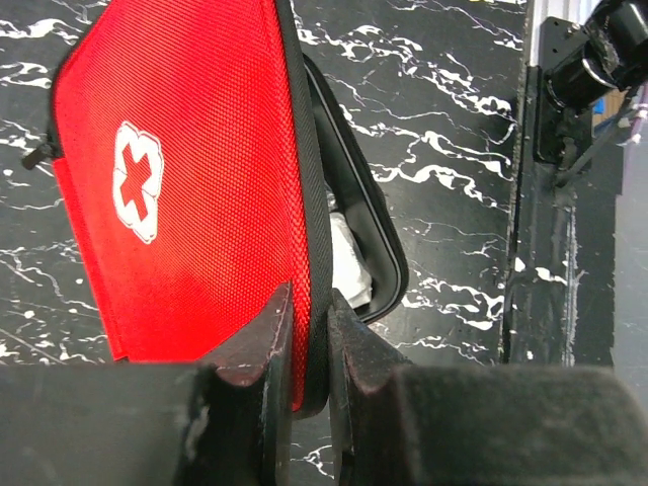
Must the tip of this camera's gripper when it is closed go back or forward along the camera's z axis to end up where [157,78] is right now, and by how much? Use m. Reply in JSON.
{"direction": "forward", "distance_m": 0.040}

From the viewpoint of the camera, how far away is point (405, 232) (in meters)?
0.41

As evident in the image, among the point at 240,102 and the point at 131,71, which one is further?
the point at 131,71

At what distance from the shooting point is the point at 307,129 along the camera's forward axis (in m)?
0.13

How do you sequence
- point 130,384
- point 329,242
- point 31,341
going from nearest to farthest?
point 130,384 < point 329,242 < point 31,341

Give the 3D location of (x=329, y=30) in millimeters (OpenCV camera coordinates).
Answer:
(15, -246, 451)

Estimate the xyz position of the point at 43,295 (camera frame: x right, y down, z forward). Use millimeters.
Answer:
(-245, 44, 352)

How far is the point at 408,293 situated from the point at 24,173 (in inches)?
15.27

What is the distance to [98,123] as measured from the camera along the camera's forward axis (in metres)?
0.24

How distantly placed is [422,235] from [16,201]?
1.295ft

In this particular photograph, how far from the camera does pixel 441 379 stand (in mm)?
33

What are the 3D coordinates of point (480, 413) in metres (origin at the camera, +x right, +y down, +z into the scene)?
(0.013, 0.013, 0.031)

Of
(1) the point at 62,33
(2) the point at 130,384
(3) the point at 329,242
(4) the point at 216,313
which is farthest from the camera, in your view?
(1) the point at 62,33

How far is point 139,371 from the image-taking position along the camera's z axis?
0.03 m

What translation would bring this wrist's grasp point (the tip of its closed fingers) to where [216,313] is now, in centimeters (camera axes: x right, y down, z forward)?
(-4.1, 1.0, 1.8)

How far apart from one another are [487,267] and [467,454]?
0.43 m

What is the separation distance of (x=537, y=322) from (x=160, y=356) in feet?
1.23

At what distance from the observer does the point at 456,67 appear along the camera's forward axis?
0.47 meters

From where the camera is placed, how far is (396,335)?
1.281 feet

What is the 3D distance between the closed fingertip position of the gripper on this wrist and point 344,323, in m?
0.05

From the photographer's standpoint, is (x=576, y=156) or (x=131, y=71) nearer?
(x=131, y=71)

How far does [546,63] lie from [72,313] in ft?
1.93

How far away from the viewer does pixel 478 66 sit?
47.1cm

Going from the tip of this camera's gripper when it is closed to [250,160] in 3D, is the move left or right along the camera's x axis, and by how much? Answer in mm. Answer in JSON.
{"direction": "left", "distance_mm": 22}

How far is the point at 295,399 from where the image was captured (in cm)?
12.0

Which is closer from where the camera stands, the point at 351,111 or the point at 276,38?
the point at 276,38

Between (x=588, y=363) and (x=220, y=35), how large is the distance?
0.46 meters
